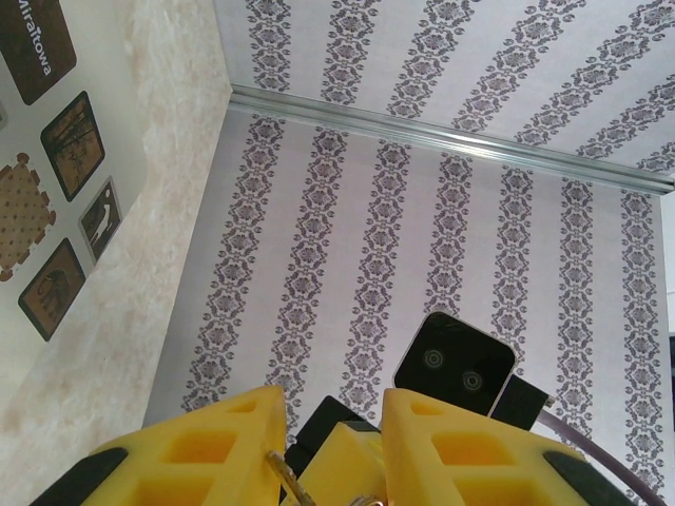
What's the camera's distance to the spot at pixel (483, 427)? around 0.071m
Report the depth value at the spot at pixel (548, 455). around 0.062m
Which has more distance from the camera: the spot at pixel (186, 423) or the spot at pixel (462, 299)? the spot at pixel (462, 299)
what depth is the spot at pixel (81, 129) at around 0.195m
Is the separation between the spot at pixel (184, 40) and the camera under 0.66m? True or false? true
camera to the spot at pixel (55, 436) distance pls around 0.385m
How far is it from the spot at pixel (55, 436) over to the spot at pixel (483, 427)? around 0.445m
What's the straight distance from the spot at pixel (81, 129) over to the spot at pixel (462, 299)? around 0.730m
